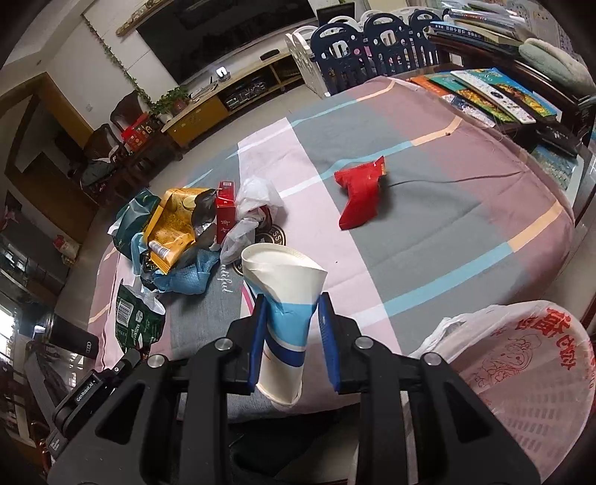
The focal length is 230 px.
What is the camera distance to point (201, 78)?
1853 mm

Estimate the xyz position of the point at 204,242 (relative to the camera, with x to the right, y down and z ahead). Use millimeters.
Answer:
(-121, 0, 290)

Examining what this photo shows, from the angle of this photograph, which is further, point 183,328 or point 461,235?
point 183,328

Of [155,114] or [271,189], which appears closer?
[271,189]

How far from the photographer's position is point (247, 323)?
9.1 centimetres

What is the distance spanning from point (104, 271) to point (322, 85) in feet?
5.12

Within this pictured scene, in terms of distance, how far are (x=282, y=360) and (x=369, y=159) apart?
11.21 inches

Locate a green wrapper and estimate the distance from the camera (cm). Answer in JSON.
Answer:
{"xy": [136, 325], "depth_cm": 18.9}

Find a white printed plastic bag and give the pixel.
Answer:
(521, 354)

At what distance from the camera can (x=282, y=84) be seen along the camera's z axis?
1.84 meters

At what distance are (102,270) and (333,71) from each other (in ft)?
5.18

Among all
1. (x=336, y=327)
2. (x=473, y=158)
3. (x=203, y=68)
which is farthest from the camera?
(x=203, y=68)

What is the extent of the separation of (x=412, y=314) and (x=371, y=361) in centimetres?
14.3

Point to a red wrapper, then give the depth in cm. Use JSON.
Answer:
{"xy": [361, 194], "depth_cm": 23.2}

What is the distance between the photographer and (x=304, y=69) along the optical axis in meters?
1.45

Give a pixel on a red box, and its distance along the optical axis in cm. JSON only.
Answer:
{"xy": [225, 215], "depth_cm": 27.3}

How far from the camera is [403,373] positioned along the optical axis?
0.06 meters

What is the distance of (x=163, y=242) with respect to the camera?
10.57 inches

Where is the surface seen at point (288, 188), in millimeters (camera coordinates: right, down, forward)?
(-10, -80, 337)

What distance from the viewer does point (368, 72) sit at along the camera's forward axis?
3.825ft

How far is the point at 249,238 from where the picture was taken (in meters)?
0.28
